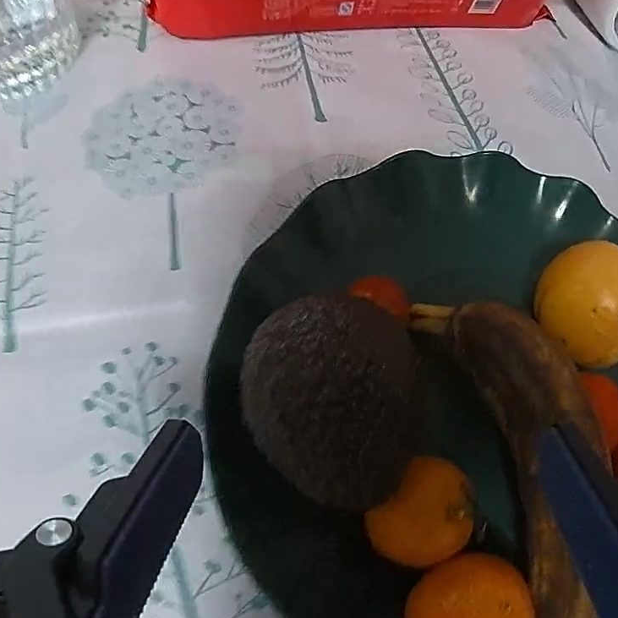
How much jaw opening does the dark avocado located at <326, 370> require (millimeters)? Best guess: 53 mm.
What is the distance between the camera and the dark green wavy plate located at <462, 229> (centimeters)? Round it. 24 cm, roughly.
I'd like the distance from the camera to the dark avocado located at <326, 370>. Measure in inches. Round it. 6 in.
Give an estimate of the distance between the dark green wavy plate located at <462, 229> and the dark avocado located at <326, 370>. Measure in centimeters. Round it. About 12 cm.
